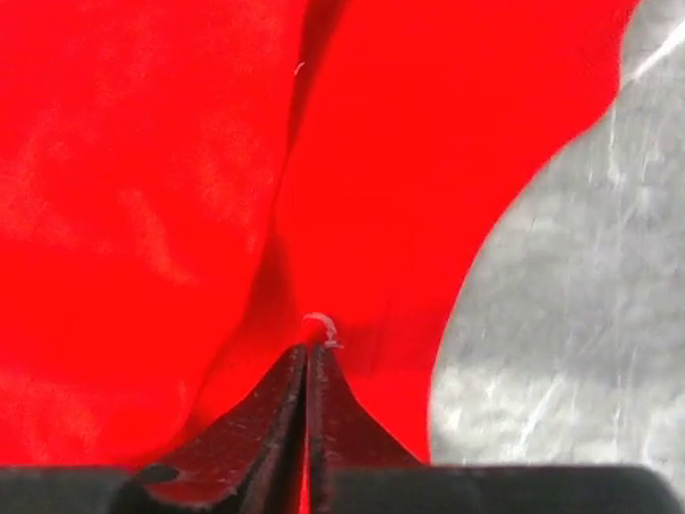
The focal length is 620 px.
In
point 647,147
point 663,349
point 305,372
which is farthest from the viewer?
point 663,349

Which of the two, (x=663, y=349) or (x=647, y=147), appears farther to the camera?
(x=663, y=349)

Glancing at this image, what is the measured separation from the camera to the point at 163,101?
0.14 meters

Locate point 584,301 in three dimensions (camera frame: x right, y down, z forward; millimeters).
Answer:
(63, 12, 161)

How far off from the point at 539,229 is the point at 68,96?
0.370 feet

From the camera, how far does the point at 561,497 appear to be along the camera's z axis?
33mm

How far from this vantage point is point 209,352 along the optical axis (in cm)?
16.1

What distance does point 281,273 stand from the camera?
0.504 feet

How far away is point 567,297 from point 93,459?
0.14m

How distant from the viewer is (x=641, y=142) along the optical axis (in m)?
0.14

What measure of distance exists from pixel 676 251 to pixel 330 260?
86 millimetres

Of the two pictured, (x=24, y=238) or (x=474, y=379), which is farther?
(x=474, y=379)

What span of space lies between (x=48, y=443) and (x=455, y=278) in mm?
124

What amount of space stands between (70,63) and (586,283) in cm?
13.2

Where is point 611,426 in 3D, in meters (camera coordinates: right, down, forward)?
(0.077, 0.049, 0.177)

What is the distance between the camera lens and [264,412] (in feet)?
0.33

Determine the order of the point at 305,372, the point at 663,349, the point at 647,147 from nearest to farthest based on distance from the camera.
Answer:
the point at 305,372
the point at 647,147
the point at 663,349

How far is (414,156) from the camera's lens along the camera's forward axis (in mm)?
143

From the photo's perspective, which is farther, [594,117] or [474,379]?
[474,379]

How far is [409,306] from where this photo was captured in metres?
0.16

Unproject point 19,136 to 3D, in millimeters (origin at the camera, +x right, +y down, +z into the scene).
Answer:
(-72, -27, 138)

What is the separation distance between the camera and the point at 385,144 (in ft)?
0.47

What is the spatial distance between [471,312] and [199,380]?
74 mm
